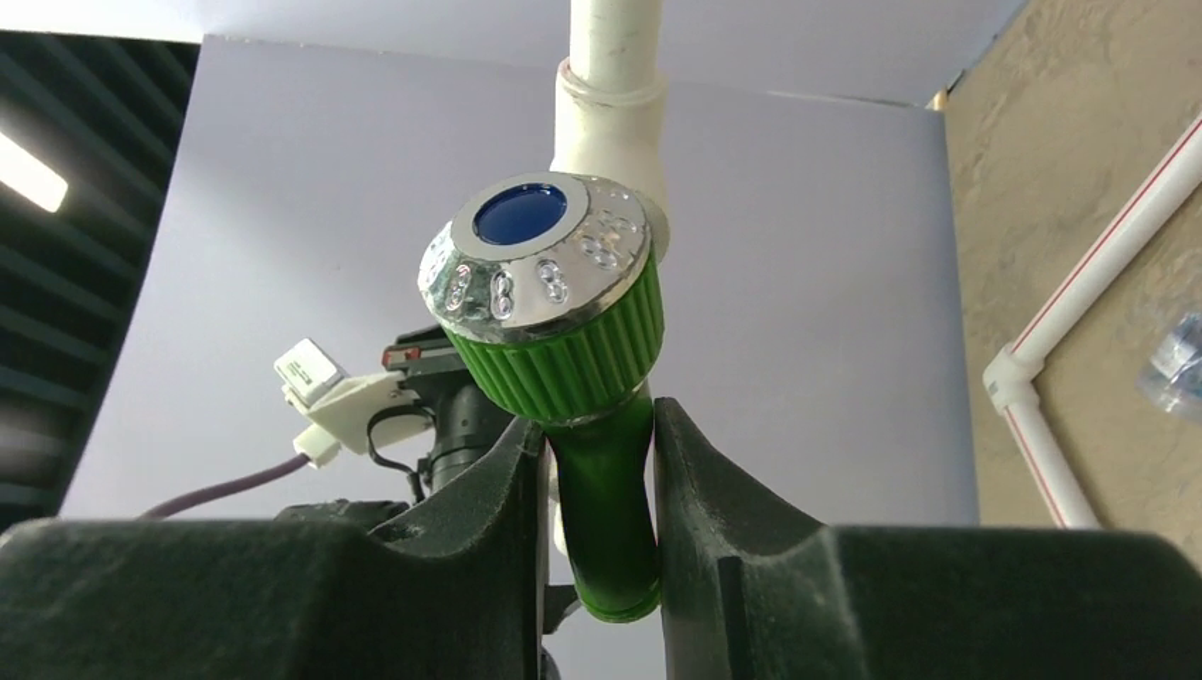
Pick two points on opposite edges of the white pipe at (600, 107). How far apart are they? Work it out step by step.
Real span ≈ 3.0 cm
Opposite edges: (556, 107), (662, 107)
Span in the image = 662 − 556 = 106 px
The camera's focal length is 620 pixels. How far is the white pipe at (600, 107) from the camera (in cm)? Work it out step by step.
Depth = focal length × real span / span in the image = 620 × 3.0 / 106 = 17.5 cm
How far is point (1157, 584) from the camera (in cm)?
3.2
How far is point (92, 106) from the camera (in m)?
2.384
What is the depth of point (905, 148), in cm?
74.6
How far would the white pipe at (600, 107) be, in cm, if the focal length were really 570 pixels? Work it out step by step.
Depth = focal length × real span / span in the image = 570 × 3.0 / 106 = 16.1 cm
